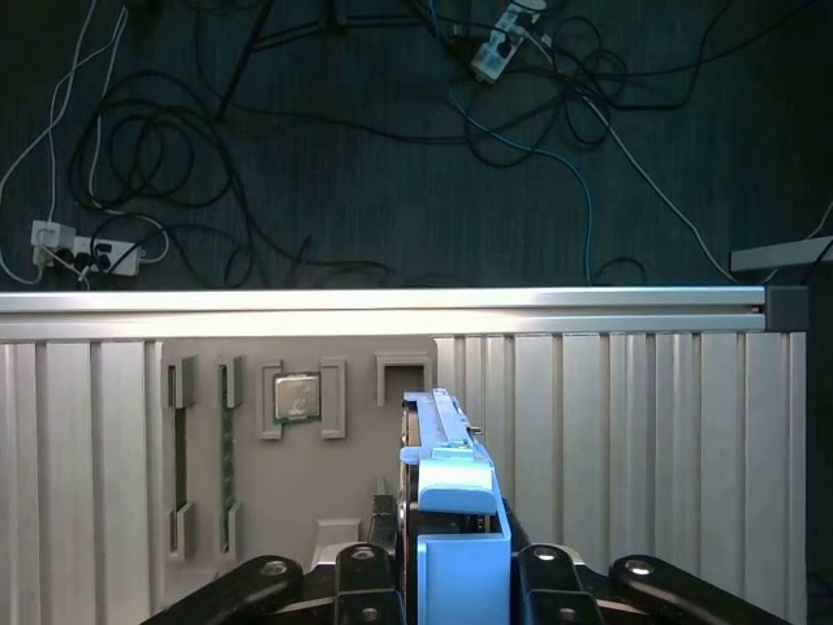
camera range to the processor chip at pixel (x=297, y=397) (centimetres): 38.4
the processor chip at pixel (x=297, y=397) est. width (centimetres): 3.4
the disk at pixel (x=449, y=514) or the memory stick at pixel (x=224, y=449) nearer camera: disk
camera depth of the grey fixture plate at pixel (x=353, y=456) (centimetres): 39.5
